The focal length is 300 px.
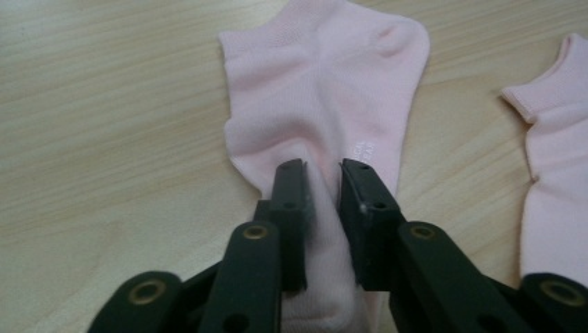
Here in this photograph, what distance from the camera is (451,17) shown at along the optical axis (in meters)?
0.163

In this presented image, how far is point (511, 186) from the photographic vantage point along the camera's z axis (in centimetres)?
12.2

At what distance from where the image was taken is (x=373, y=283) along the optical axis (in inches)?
3.02

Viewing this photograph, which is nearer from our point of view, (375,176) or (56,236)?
(375,176)

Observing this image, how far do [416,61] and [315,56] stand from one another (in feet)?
0.154

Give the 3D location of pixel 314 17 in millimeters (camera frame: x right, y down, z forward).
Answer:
(10, -73, 146)

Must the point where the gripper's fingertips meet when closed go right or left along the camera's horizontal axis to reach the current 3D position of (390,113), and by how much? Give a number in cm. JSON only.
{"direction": "right", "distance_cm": 2.8}

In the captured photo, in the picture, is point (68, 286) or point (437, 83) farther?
point (437, 83)

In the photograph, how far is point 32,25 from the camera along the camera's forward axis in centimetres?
15.1

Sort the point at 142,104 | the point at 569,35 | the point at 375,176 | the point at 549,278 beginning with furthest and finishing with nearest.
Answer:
the point at 569,35, the point at 142,104, the point at 375,176, the point at 549,278

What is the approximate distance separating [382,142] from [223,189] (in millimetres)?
63

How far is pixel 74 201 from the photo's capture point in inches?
4.53

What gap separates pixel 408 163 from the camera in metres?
0.122

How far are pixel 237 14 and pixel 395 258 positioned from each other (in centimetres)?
14.6

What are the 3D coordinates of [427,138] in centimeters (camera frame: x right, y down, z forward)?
(5.8, -1.2, 13.0)

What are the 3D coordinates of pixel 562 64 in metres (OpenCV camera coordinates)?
(0.134, -0.051, 0.149)

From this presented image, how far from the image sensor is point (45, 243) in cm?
10.8

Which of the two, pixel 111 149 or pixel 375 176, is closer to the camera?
pixel 375 176

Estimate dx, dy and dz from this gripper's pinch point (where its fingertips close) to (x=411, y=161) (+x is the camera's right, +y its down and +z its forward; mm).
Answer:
(38, -10, 8)

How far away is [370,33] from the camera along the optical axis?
0.142 meters

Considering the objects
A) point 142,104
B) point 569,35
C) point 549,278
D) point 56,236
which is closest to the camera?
point 549,278

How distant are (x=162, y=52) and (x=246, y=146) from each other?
8.1 centimetres

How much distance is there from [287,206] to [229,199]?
4.7cm

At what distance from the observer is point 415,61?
5.36 inches

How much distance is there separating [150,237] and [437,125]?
0.415 ft

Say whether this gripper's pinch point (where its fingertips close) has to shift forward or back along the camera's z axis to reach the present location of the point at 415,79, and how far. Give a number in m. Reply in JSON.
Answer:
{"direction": "forward", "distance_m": 0.018}

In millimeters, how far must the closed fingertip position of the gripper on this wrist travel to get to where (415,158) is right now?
43
